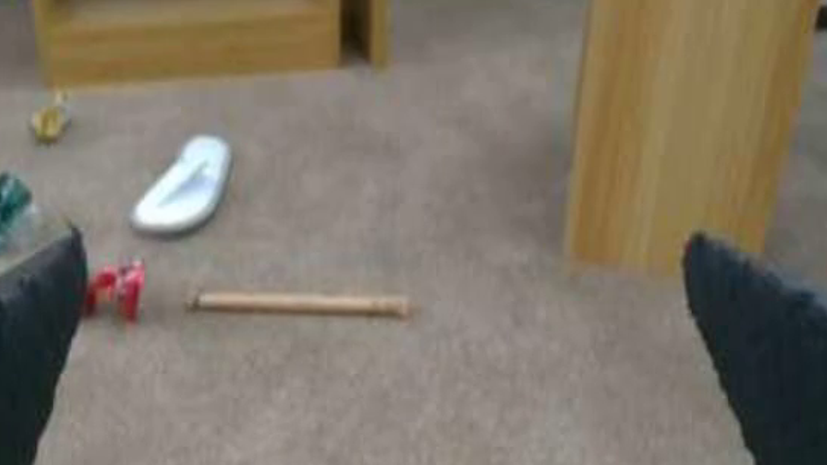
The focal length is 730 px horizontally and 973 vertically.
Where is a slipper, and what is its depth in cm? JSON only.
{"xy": [187, 193], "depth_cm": 102.9}
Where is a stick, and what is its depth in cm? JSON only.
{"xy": [213, 300], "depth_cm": 87.4}
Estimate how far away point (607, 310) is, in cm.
88.1
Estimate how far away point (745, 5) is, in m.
0.798
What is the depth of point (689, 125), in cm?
85.9
